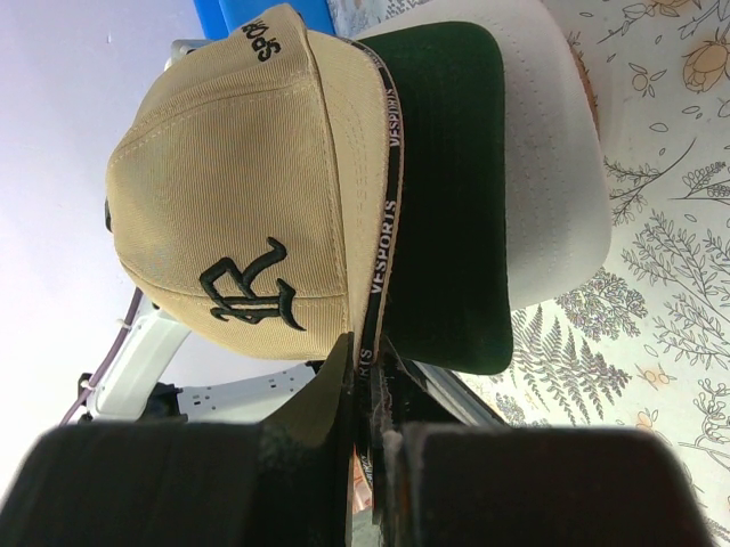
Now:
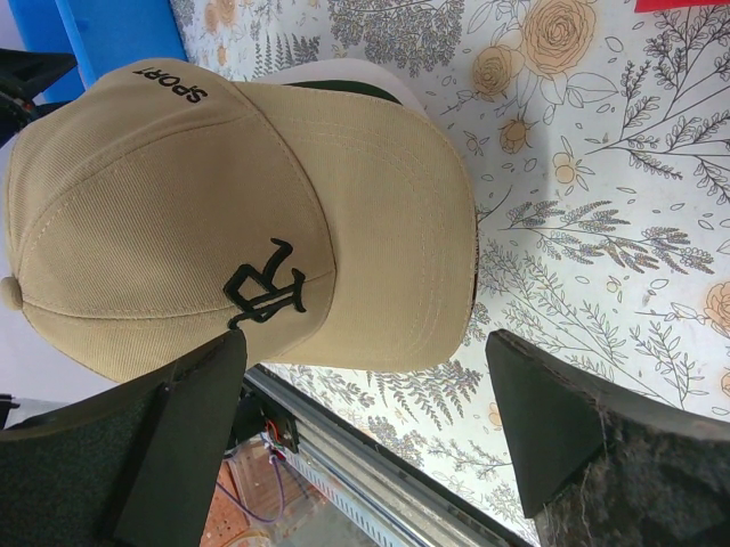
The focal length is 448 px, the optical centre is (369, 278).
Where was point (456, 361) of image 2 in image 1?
[599, 355]
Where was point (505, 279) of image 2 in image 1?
[673, 265]
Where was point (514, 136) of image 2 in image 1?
[708, 65]
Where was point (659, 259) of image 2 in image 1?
out of view
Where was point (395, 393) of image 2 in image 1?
[525, 375]
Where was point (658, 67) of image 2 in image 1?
out of view
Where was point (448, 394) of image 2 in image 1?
[586, 390]
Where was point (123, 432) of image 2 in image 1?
on the gripper
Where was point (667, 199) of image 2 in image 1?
out of view
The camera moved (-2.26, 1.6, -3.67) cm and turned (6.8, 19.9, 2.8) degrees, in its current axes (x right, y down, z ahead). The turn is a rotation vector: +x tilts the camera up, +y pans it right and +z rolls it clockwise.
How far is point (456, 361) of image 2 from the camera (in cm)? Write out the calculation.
In image 1: (599, 355)
Lens distortion: small
Without the rotation = (599, 355) rotated by (-6.8, -19.9, -2.8) degrees = (434, 393)
Shift in y = 393 - 361 = 32 px
Pixels from centre = 393 - 278 = 115 px
Depth = (focal length × move down - pixels from centre × move ahead) / shift = (448 × 1.6 - 115 × (-3.67)) / 32 = (716.8 - (-422.05)) / 32 = 1138.85 / 32 = 35.6 cm
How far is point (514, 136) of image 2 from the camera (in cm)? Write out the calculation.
In image 1: (708, 65)
Lens distortion: small
Without the rotation = (708, 65) rotated by (-6.8, -19.9, -2.8) degrees = (492, 145)
Shift in x = 492 - 514 = -22 px
Pixels from centre = 492 - 369 = 123 px
Depth = (focal length × move right - pixels from centre × move ahead) / shift = (448 × (-2.26) - 123 × (-3.67)) / (-22) = (-1012.48 - (-451.41)) / (-22) = -561.07 / (-22) = 25.5 cm
